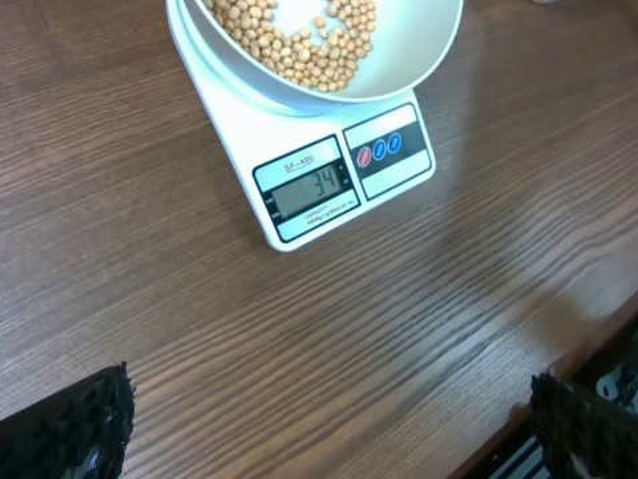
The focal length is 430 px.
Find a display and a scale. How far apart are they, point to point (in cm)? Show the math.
Display: pixel (313, 188), depth ≈ 29.9 cm
Scale: pixel (324, 161), depth ≈ 30.1 cm
Difference in the image plane ≈ 2.0 cm
Depth difference = 30.1 − 29.9 = 0.2 cm
Distance = √(difference in the image plane² + depth difference²) = √(2.0² + 0.2²) = 2.0 cm
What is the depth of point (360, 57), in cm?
27.9
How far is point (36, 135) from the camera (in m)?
0.247
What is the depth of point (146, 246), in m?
0.271
